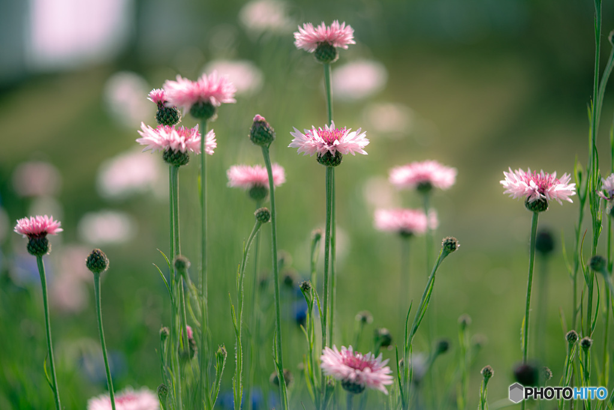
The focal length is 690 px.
Along its longest axis, the pale pink bloom at <329, 141> measures 4cm.
The Euclidean distance from the green stem at <528, 291> to the tall flower stem at <203, 266> measures 18cm.
